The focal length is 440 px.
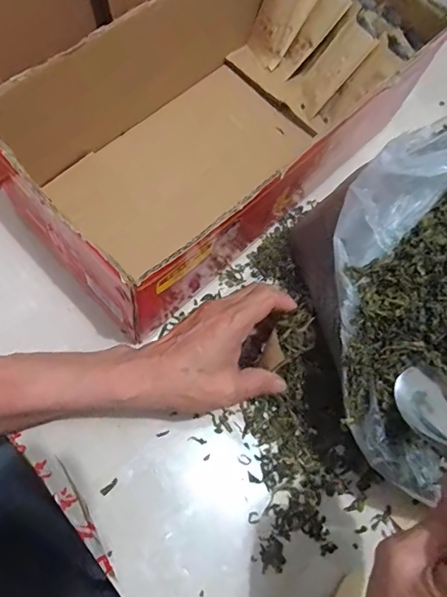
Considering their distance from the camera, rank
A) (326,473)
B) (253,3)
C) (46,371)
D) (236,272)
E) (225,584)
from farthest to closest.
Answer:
1. (253,3)
2. (236,272)
3. (326,473)
4. (225,584)
5. (46,371)

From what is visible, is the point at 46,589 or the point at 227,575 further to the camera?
the point at 46,589

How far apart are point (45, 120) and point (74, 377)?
26.0 cm

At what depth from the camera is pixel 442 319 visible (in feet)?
1.164

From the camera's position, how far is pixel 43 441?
0.392 metres

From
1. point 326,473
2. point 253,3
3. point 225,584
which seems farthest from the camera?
point 253,3

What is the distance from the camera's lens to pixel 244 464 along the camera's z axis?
416 millimetres

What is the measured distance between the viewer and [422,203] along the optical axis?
1.238 feet

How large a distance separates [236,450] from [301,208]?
28.6 centimetres

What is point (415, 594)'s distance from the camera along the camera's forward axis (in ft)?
0.742

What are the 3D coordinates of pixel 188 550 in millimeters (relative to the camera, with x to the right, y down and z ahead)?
(-32, 219, 381)

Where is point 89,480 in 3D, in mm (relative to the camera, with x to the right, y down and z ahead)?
(-123, 165, 389)

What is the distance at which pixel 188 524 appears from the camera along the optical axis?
15.29 inches

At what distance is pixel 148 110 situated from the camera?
0.537m

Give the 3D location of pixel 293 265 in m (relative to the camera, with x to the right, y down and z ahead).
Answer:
(0.075, -0.036, 0.499)

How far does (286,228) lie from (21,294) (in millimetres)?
305

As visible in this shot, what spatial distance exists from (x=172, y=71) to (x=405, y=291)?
1.212 ft

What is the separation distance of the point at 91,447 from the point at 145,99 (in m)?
0.396

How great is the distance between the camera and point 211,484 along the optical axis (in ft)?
1.328

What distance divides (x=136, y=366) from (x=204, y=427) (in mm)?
117

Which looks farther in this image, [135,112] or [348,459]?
[135,112]

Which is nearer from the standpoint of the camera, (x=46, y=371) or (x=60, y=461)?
(x=46, y=371)

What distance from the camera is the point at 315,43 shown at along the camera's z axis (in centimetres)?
55.8
